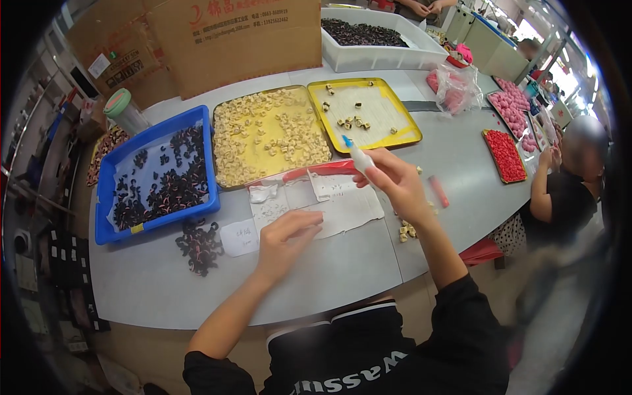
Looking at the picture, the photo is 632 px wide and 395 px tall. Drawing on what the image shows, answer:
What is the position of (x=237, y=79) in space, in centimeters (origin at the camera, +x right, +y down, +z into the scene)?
(-19.8, -32.1, 47.2)

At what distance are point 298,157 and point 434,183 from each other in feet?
1.024

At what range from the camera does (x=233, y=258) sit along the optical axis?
13.13 inches

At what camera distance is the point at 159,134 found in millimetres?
382

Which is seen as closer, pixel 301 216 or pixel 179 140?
pixel 301 216

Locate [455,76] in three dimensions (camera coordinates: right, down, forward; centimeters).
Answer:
(49.0, -39.6, 45.7)

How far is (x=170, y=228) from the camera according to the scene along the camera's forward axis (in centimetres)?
33.4

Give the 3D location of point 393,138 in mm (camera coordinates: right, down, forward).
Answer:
(196, -130, 430)

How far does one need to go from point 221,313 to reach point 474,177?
655 mm

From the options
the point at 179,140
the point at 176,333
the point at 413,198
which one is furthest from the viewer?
the point at 179,140

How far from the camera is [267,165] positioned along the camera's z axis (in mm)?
395

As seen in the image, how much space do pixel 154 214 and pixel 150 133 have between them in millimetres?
213

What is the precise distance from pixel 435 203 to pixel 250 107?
0.473 meters

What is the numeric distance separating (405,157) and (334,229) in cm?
24.4

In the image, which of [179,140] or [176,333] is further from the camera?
[179,140]

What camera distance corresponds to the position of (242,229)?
351 millimetres

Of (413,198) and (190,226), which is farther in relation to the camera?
(190,226)

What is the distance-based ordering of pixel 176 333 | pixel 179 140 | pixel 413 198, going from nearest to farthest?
pixel 413 198
pixel 176 333
pixel 179 140

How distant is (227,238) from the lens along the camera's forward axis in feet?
1.107

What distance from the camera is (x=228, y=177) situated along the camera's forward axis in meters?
0.375

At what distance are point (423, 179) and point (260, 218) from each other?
36.0 cm

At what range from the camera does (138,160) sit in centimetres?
37.0

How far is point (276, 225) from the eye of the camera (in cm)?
28.1
